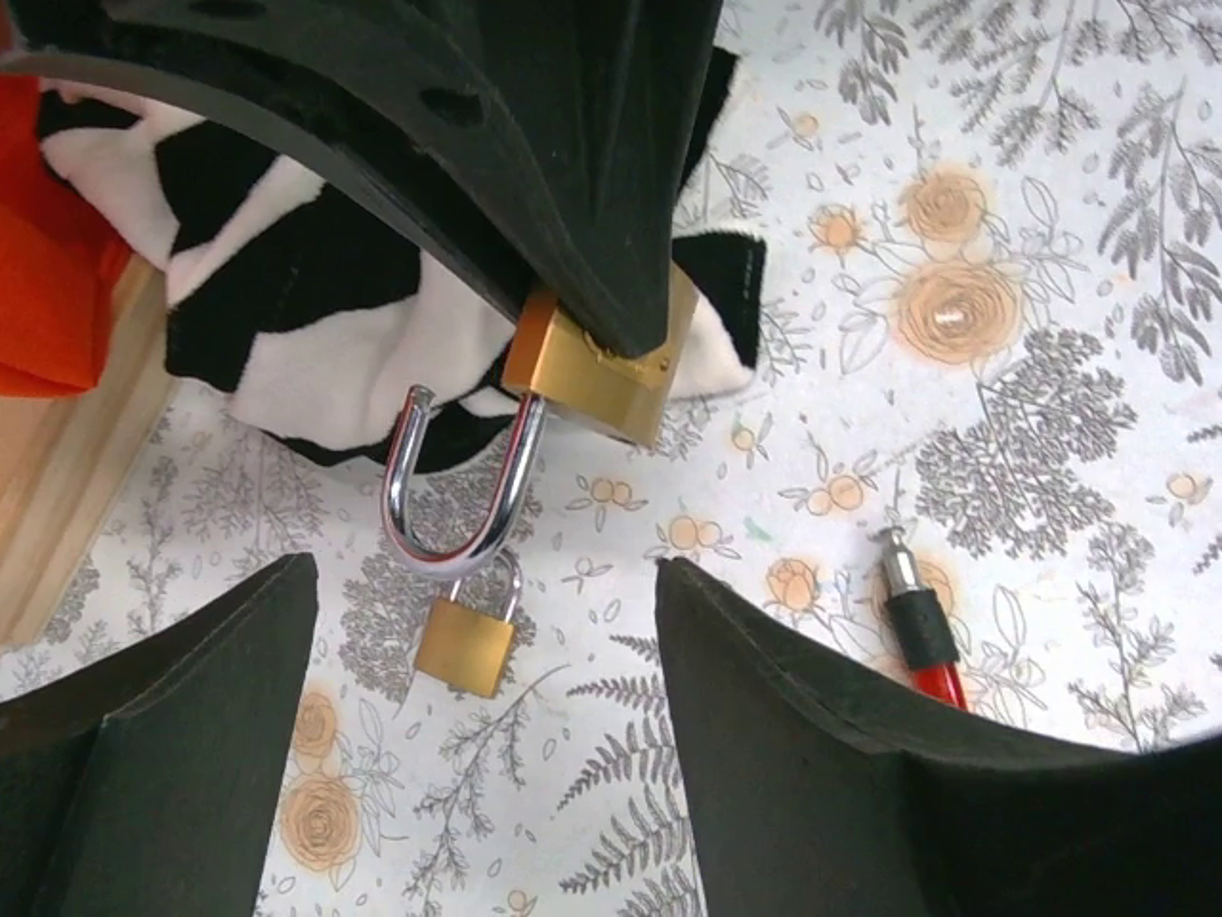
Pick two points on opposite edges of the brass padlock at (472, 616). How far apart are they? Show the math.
Physical span ≈ 3.6 cm
Opposite edges: (434, 603), (514, 630)
Apparent span = √((514 − 434)² + (630 − 603)²) = 84 px
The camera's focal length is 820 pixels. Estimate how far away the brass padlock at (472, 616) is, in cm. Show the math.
Distance from the camera = focal length × physical span ÷ apparent span = 820 × 3.6 ÷ 84 = 35.1 cm
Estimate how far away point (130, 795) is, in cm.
7.5
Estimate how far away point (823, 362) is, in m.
0.312
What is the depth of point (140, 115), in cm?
33.2
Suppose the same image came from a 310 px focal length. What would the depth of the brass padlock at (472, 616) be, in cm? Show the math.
Distance from the camera = focal length × physical span ÷ apparent span = 310 × 3.6 ÷ 84 = 13.3 cm
